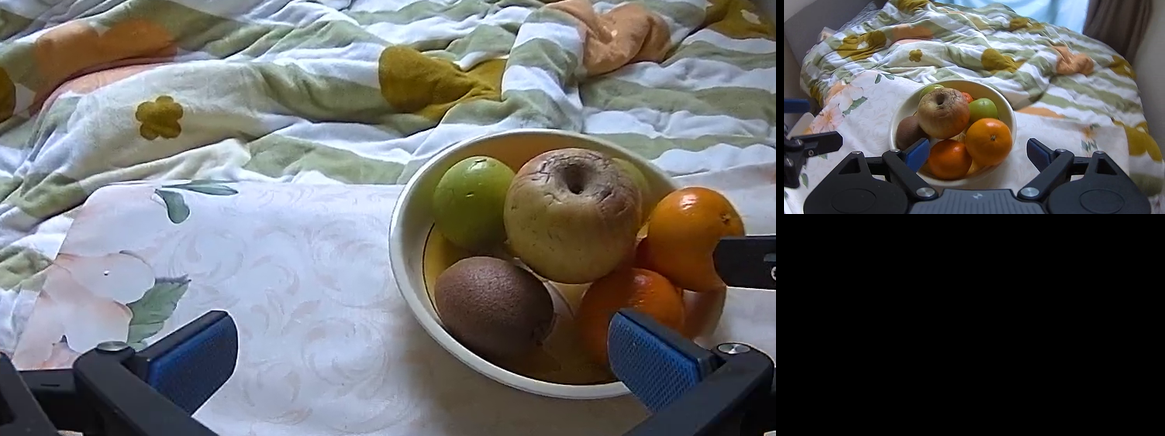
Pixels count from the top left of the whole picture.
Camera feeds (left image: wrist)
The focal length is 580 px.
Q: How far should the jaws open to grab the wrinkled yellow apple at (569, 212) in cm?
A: 6.7 cm
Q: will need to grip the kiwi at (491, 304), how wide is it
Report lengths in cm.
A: 6.1 cm
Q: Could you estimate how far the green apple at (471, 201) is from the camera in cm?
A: 31.7 cm
